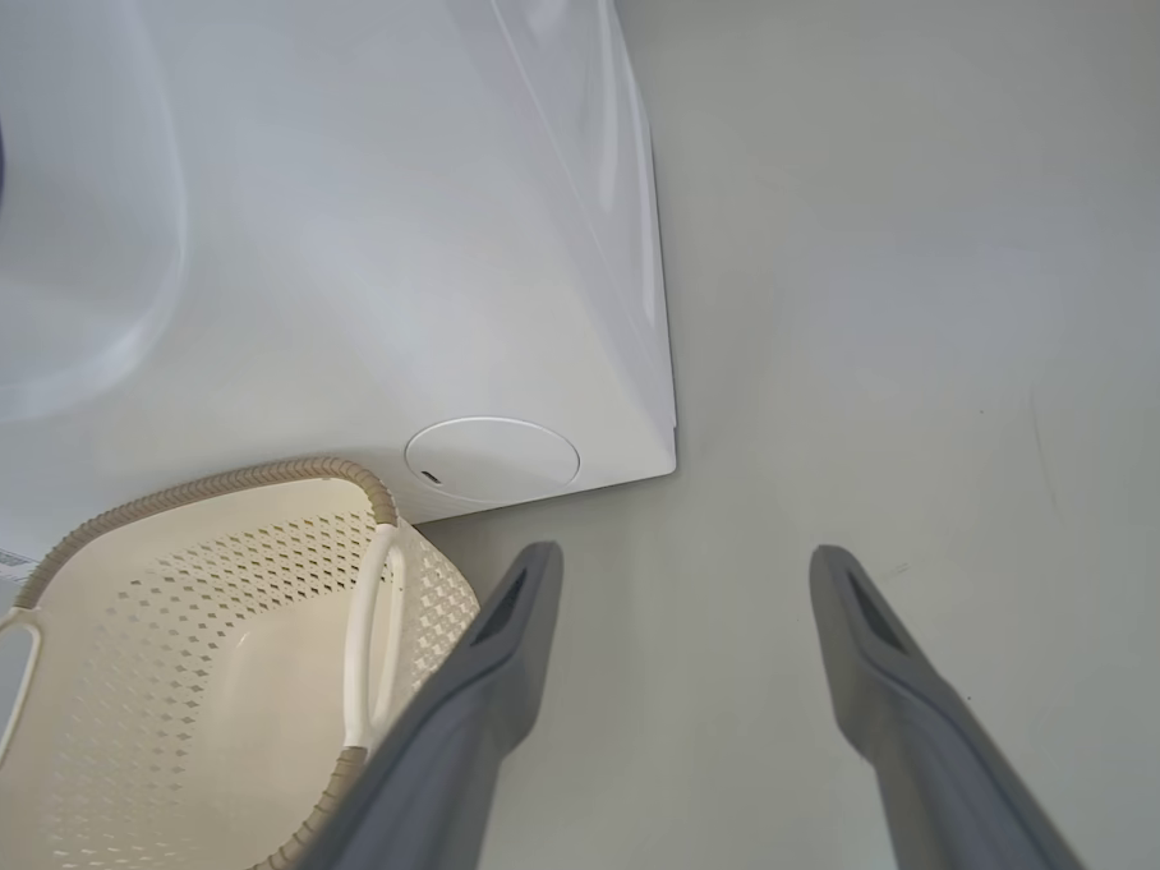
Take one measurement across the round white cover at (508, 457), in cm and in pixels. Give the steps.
True size ≈ 10.6 cm
Edge pixels: (409, 474), (574, 446)
Size in the image = √((574 − 409)² + (474 − 446)²) = 167 px
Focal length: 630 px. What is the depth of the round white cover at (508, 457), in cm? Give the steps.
Depth = focal length × true size / size in the image = 630 × 10.6 / 167 = 40.0 cm
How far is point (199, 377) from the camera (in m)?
0.297
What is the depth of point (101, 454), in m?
0.344
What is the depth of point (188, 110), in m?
0.190
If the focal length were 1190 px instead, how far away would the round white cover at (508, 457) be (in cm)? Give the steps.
Depth = focal length × true size / size in the image = 1190 × 10.6 / 167 = 75.5 cm
